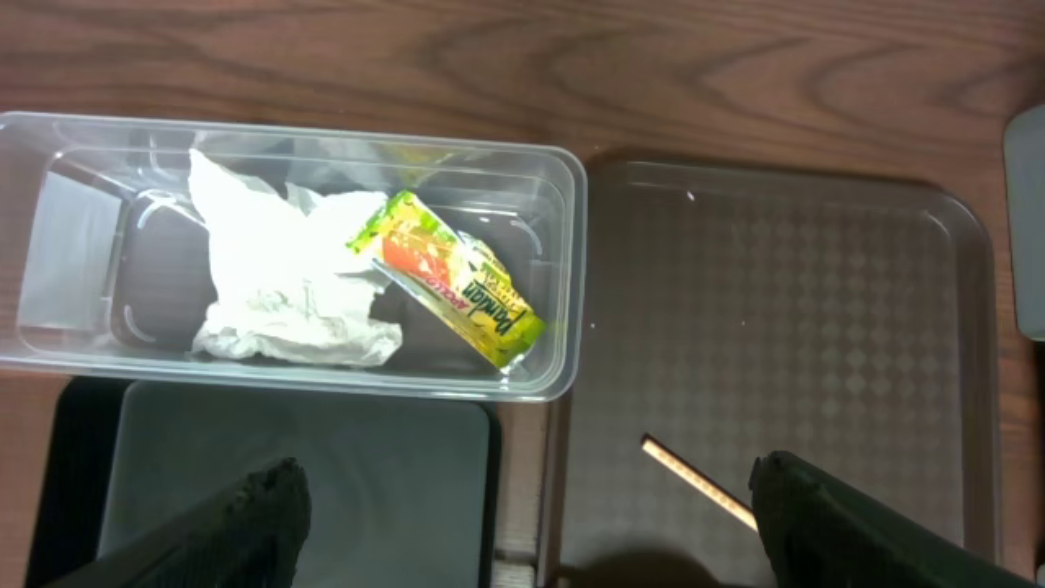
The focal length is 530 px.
### check: width of the snack wrapper @ <436, 260> < 1.2 inches?
no

### Need to know how long the snack wrapper @ <436, 260> is before moving on.
5.2 inches

